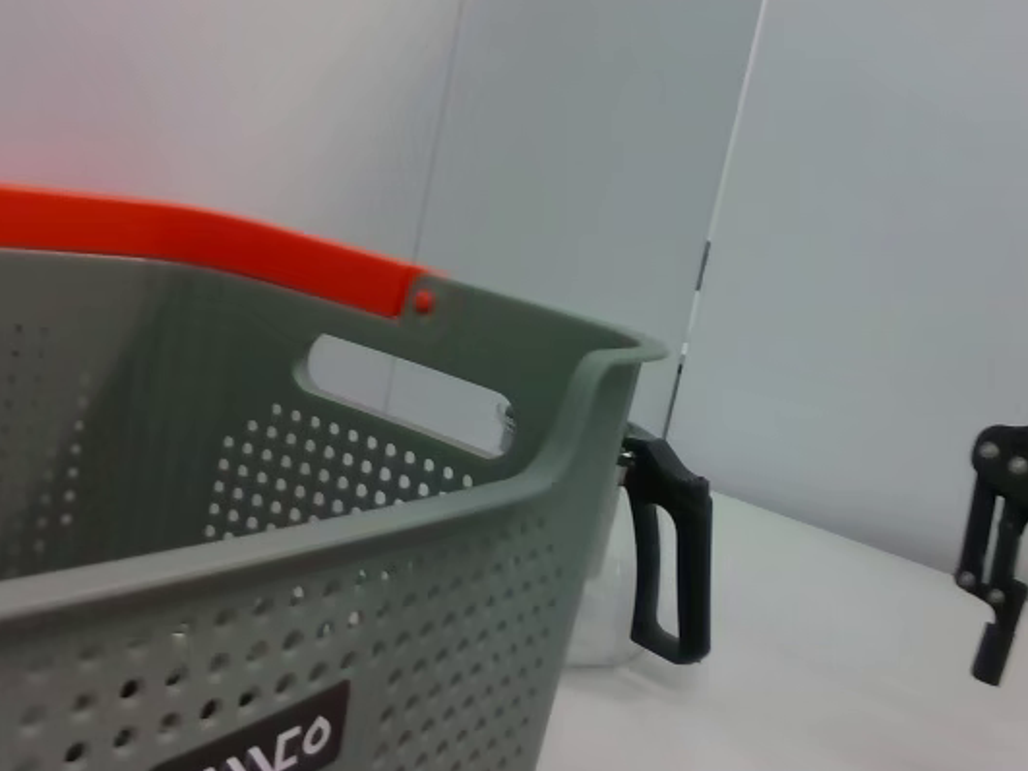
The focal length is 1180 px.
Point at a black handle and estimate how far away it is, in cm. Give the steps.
Pixel: (659, 481)
Opposite edges: (667, 446), (667, 661)
Span in the image = 661 − 446 = 215 px
Physical span ≈ 10.5 cm
Distance from the camera = focal length × physical span ÷ span in the image = 1180 × 10.5 ÷ 215 = 57.6 cm
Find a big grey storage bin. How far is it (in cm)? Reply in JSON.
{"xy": [268, 587], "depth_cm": 25.3}
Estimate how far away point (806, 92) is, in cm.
95.4
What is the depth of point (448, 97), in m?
0.666
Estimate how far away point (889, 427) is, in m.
0.932
